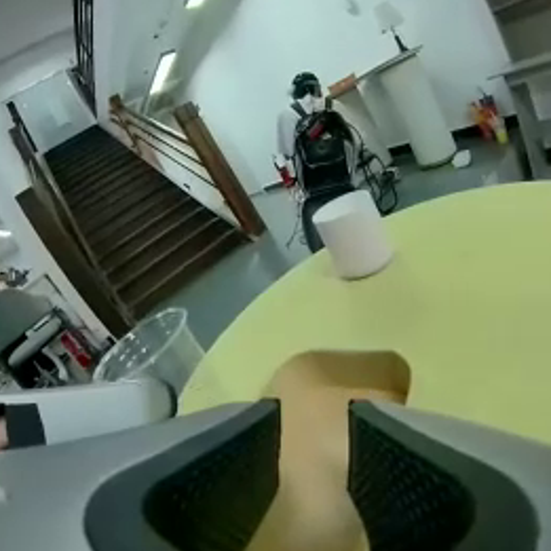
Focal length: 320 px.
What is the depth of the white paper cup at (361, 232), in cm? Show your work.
Actual size ≈ 7.5 cm
Edge pixels: (327, 249), (382, 223)
Apparent size = sqrt((382 - 327)^2 + (249 - 223)^2) = 61 px
Distance from the camera = focal length * actual size / apparent size = 320 * 7.5 / 61 = 39.3 cm
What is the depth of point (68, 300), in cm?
187.3
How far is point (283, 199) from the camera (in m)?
3.509
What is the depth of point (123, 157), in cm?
392.9
